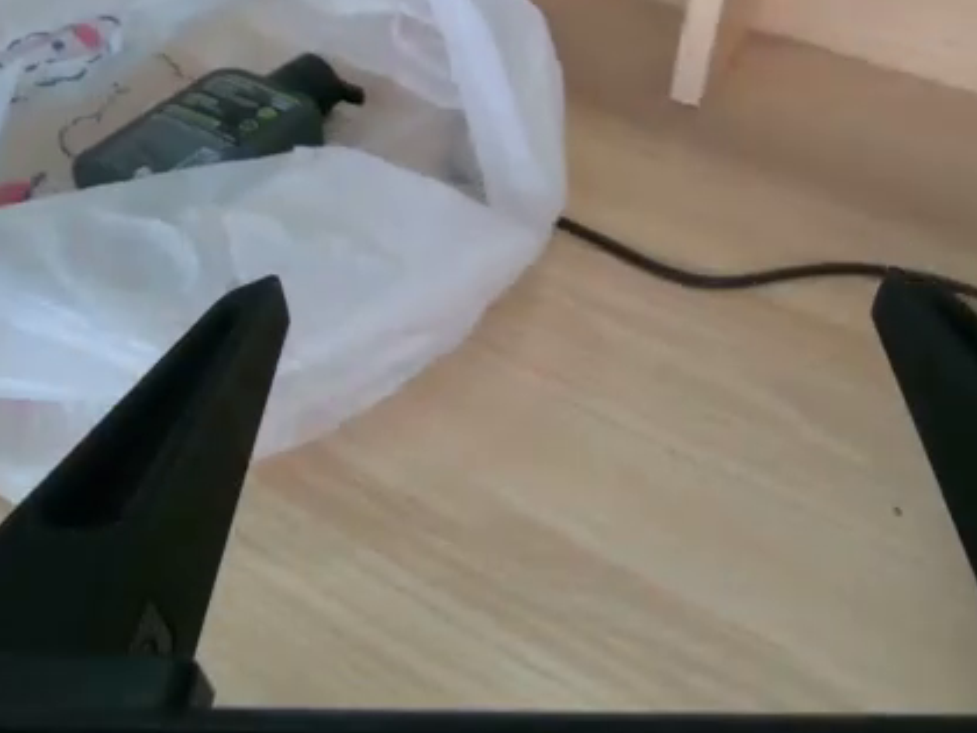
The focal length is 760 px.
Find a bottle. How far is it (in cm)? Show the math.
Location: (240, 117)
Opposite edges: (111, 136), (360, 92)
Size in pixels = √((360 - 111)² + (136 - 92)²) = 253 px
Real size ≈ 11.7 cm
Distance from the camera = focal length × real size / size in pixels = 760 × 11.7 / 253 = 35.1 cm
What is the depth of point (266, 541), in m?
0.253
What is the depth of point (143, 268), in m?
0.242
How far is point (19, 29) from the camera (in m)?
0.337
